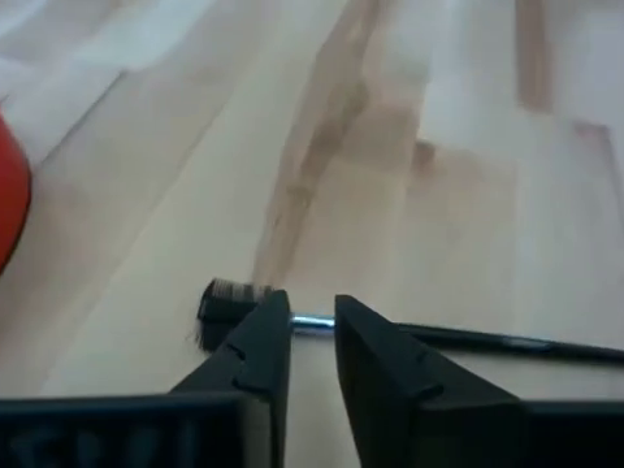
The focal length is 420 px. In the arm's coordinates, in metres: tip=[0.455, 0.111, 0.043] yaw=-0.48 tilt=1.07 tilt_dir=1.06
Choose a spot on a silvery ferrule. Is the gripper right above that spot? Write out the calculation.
Silvery ferrule: pixel (311, 324)
Where the gripper would land: (307, 354)
Offset right in the image: about 0.002 m
Offset up in the image: about 0.009 m
Image right, in the arm's axes = (cos(yaw), sin(yaw)) = (cos(-0.48), sin(-0.48)) = (0.887, -0.462)
Image up, in the arm's axes = (-sin(yaw), cos(yaw)) = (0.462, 0.887)
Move = offset right * image right + offset up * image up = 0.002 * (0.887, -0.462) + 0.009 * (0.462, 0.887) = (0.006, 0.007) m
Target = tip + move = (0.455, 0.111) + (0.006, 0.007) = (0.461, 0.118) m
Distance to move = sqrt(0.006^2 + 0.007^2) = 0.009 m
Lined up (within 0.02 m)? 0.009 < 0.02, so yes
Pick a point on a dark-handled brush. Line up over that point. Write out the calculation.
Dark-handled brush: pixel (508, 343)
Where the gripper would land: (307, 354)
Offset right in the image: about 0.063 m
Offset up in the image: about 0.004 m
Image right, in the arm's axes = (cos(yaw), sin(yaw)) = (cos(-0.48), sin(-0.48)) = (0.887, -0.462)
Image up, in the arm's axes = (-sin(yaw), cos(yaw)) = (0.462, 0.887)
Move = offset right * image right + offset up * image up = 0.063 * (0.887, -0.462) + 0.004 * (0.462, 0.887) = (0.058, -0.026) m
Target = tip + move = (0.455, 0.111) + (0.058, -0.026) = (0.513, 0.085) m
Distance to move = sqrt(0.058^2 + (-0.026)^2) = 0.064 m
Already lined up (within 0.02 m)? 0.064 >= 0.02, so no
